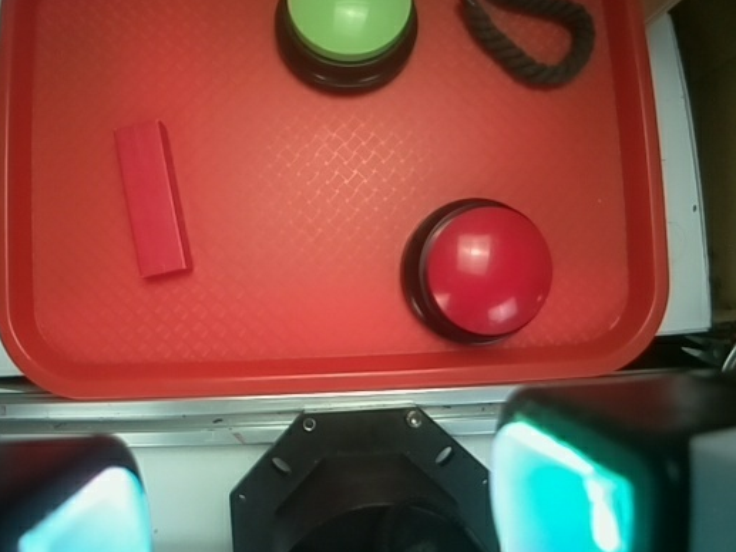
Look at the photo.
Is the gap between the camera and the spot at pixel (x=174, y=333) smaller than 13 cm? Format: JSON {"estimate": false}
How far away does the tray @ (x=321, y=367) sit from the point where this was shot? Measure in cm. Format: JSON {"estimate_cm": 27.8}
